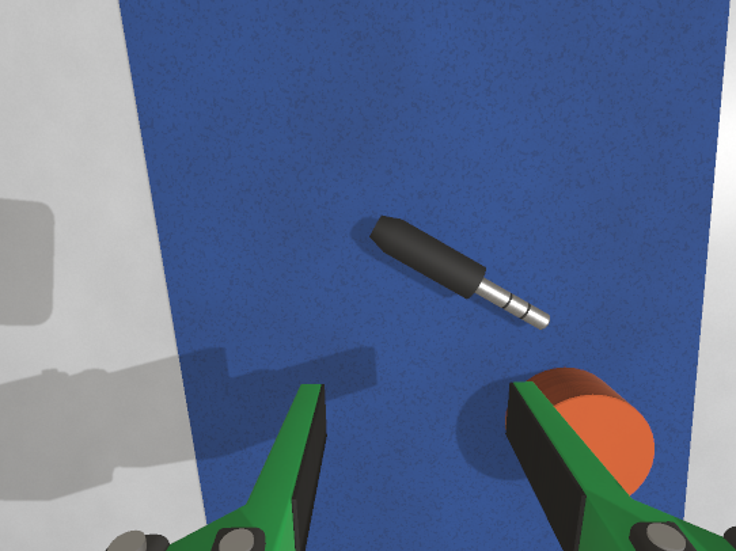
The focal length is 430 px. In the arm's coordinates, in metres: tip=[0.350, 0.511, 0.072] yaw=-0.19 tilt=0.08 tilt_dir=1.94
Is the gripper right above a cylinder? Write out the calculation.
Cylinder: pixel (602, 422)
Going straight down, the gripper lands at: (409, 343)
Gap right in the picture ≈ 0.063 m
Gap up in the picture ≈ -0.019 m
Picture right, in the arm's axes = (cos(yaw), sin(yaw)) = (cos(-0.19), sin(-0.19)) = (0.982, -0.189)
Picture up, in the arm's axes = (-sin(yaw), cos(yaw)) = (0.189, 0.982)
Move = gap right × picture right + gap up × picture up = 0.063 × (0.982, -0.189) + (-0.019) × (0.189, 0.982) = (0.058, -0.031) m
New position = tip + move = (0.350, 0.511) + (0.058, -0.031) = (0.408, 0.480) m
Distance to move = √(0.058² + (-0.031)²) = 0.066 m
Lined up (within 0.02 m)? 0.066 ≥ 0.02, so no
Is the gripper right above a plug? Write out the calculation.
Plug: pixel (448, 268)
Going straight down, the gripper lands at: (409, 343)
Gap right in the picture ≈ 0.012 m
Gap up in the picture ≈ 0.031 m
Picture right, in the arm's axes = (cos(yaw), sin(yaw)) = (cos(-0.19), sin(-0.19)) = (0.982, -0.189)
Picture up, in the arm's axes = (-sin(yaw), cos(yaw)) = (0.189, 0.982)
Move = gap right × picture right + gap up × picture up = 0.012 × (0.982, -0.189) + 0.031 × (0.189, 0.982) = (0.018, 0.028) m
New position = tip + move = (0.350, 0.511) + (0.018, 0.028) = (0.368, 0.539) m
Distance to move = √(0.018² + 0.028²) = 0.033 m
Lined up (within 0.02 m)? 0.033 ≥ 0.02, so no
